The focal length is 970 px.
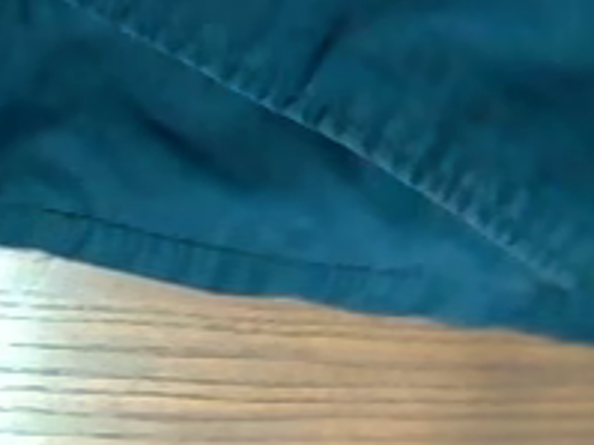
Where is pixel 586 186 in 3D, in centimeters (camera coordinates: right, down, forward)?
(6.1, -0.8, 22.8)

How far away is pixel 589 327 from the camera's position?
27.6cm

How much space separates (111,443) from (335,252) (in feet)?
0.248

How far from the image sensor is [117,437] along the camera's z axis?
0.236 meters

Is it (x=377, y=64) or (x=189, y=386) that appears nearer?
(x=377, y=64)

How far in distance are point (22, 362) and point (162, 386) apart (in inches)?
1.45

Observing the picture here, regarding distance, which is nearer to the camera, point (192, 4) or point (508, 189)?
point (192, 4)

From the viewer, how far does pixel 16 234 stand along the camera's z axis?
179 millimetres

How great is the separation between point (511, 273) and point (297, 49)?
0.082 metres

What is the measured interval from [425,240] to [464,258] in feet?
0.044

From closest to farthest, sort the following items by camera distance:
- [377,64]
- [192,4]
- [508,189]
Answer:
[192,4] → [377,64] → [508,189]

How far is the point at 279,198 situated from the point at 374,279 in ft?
0.133

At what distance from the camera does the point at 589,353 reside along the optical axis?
29.6 cm

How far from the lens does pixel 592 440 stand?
317 millimetres

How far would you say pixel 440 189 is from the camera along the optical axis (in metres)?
0.209

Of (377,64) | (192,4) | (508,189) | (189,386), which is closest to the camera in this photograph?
(192,4)

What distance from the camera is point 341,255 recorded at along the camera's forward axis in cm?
21.3

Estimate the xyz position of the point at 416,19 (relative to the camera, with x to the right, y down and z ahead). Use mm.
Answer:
(22, -40, 197)

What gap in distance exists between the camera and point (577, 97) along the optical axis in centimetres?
22.4

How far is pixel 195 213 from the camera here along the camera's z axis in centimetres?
19.2

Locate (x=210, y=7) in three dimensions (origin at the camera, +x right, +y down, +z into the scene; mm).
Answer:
(-16, -39, 175)
